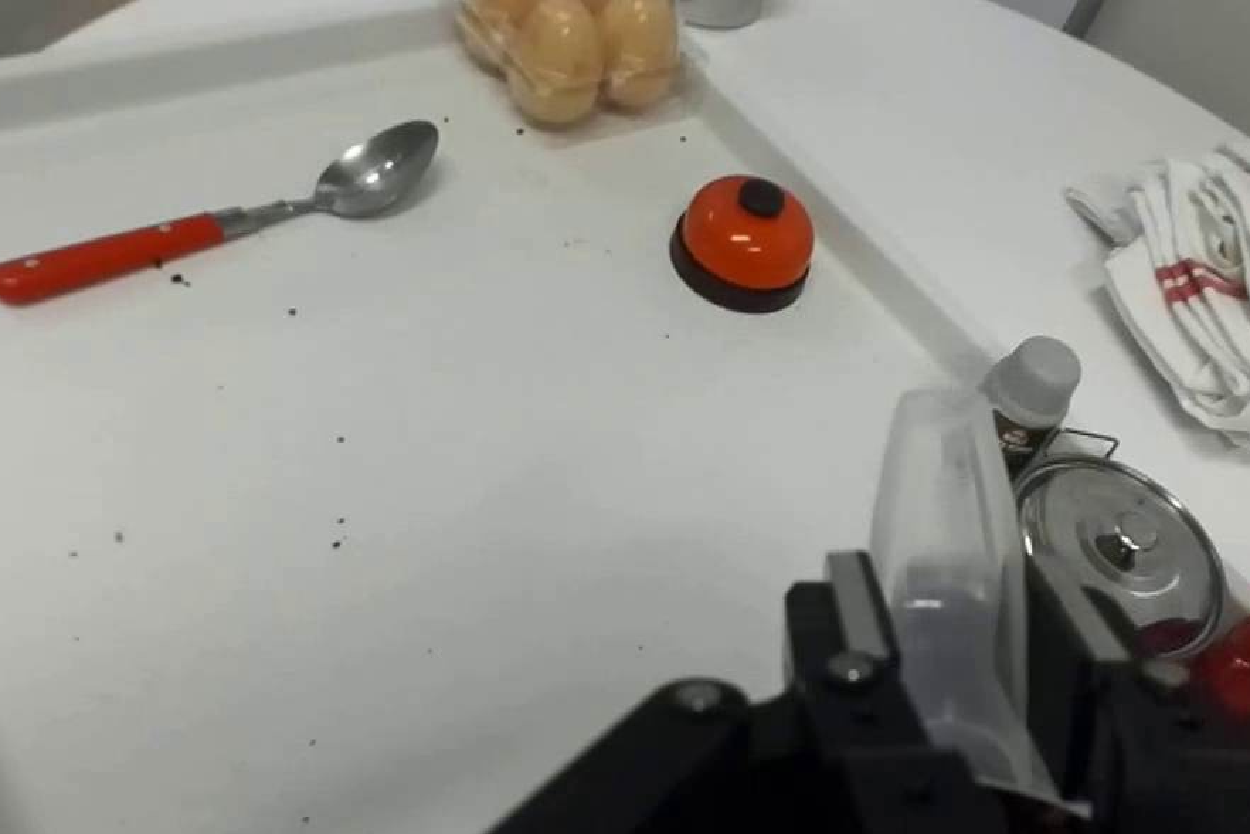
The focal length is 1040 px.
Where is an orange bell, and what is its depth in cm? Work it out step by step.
Pixel: (744, 238)
Edges: (681, 216), (808, 270)
Span in pixels = √((808 − 681)² + (270 − 216)²) = 138 px
True span ≈ 6.5 cm
Depth = focal length × true span / span in pixels = 1040 × 6.5 / 138 = 49.0 cm
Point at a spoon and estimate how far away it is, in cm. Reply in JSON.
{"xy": [373, 175], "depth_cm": 46.4}
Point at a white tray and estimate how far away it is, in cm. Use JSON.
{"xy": [216, 714], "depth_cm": 34.2}
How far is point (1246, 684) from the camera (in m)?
0.367
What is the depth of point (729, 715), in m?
0.117
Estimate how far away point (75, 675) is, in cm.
33.8
